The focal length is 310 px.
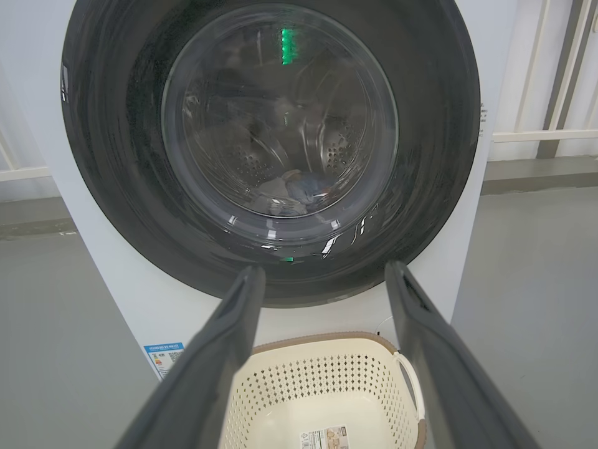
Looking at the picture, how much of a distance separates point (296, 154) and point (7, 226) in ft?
3.638

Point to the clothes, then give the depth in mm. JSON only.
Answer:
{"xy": [300, 186], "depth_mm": 419}

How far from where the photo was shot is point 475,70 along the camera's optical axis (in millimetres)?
296

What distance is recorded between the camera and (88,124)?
31.7 centimetres

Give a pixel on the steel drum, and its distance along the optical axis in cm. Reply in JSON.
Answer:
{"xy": [341, 143], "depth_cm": 38.3}

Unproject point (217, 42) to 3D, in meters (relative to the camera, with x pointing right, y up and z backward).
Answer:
(-0.085, 0.190, -0.317)

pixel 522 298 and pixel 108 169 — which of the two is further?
pixel 522 298

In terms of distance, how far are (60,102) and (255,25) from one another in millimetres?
204

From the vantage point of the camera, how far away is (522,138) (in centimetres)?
117.4

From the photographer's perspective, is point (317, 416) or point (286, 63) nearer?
point (286, 63)

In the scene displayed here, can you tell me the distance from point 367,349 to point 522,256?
618mm

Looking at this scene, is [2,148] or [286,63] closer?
[286,63]

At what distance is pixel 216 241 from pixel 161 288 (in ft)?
0.423

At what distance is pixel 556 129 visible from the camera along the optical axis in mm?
1137

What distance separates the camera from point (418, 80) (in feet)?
1.010

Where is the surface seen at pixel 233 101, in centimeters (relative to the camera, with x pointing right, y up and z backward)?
(-7.7, 14.5, -36.0)

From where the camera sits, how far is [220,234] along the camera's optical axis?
0.421 m

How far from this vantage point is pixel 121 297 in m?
0.479

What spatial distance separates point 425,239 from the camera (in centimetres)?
39.7
